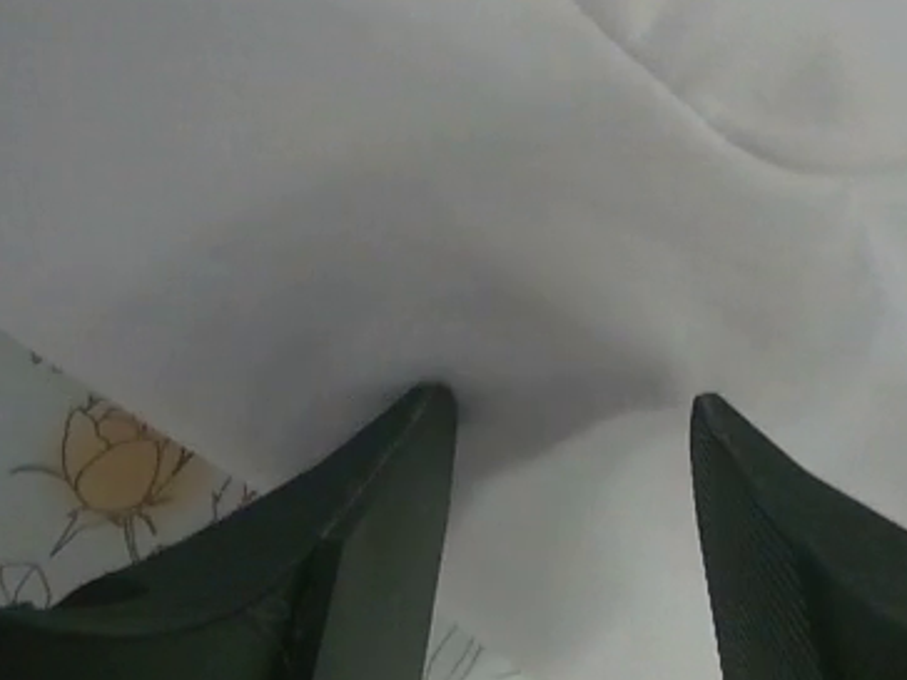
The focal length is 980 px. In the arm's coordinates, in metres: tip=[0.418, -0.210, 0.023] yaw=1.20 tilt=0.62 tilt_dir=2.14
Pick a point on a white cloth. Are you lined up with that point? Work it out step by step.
White cloth: at (305, 51)
Where the gripper would land if lowered straight down: (541, 383)
Offset right in the picture ~ -0.032 m
Offset up in the picture ~ 0.054 m
Picture right, in the arm's axes = (cos(yaw), sin(yaw)) = (cos(1.20), sin(1.20)) = (0.362, 0.932)
Picture up, in the arm's axes = (-sin(yaw), cos(yaw)) = (-0.932, 0.362)
Move = offset right * picture right + offset up * picture up = -0.032 * (0.362, 0.932) + 0.054 * (-0.932, 0.362) = (-0.062, -0.010) m
Goal = tip + move = (0.418, -0.210) + (-0.062, -0.010) = (0.356, -0.220) m
Length of the move = sqrt((-0.062)**2 + (-0.010)**2) = 0.063 m
Lined up (within 0.02 m)? 0.063 >= 0.02, so no
